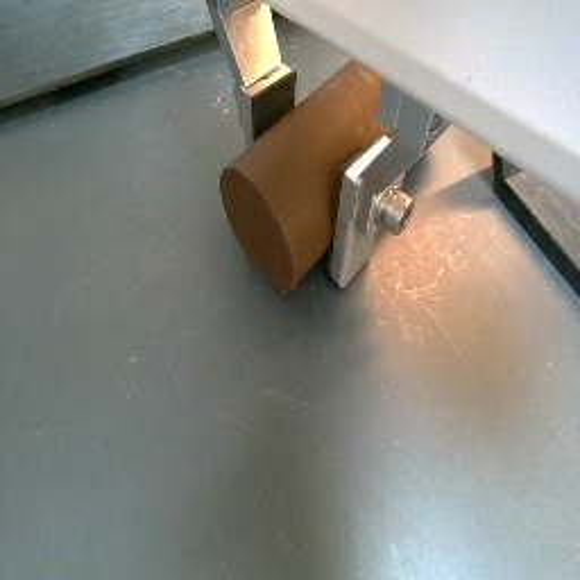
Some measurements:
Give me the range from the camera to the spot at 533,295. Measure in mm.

roughly 134 mm

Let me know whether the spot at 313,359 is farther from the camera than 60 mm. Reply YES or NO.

YES

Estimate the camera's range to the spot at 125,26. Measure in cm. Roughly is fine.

roughly 20 cm

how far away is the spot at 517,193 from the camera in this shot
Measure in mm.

roughly 147 mm

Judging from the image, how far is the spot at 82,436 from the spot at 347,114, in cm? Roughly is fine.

roughly 13 cm

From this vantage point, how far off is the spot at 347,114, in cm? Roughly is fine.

roughly 14 cm

